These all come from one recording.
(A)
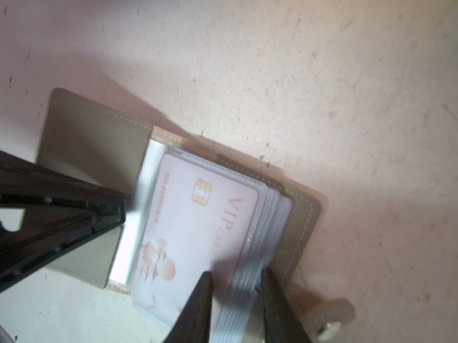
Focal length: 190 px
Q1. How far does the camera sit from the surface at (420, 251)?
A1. 7.5 centimeters

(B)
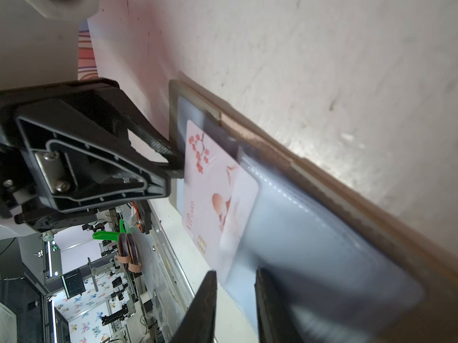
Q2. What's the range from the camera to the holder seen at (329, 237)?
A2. 5.9 centimeters

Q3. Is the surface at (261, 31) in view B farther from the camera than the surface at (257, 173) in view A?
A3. nope

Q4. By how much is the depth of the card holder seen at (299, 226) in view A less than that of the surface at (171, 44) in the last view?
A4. 3.6 centimeters

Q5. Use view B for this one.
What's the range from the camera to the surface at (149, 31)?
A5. 15.1 centimeters

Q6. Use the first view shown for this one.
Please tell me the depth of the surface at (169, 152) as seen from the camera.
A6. 10.6 centimeters

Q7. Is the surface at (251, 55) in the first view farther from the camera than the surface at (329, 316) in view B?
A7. yep

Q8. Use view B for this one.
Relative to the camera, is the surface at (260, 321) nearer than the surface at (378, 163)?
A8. nope

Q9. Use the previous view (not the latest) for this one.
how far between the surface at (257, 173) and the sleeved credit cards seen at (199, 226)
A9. 3.9 centimeters

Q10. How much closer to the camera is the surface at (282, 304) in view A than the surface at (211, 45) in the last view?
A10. 2.3 centimeters

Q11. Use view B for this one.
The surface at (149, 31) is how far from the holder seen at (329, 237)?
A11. 17.8 centimeters

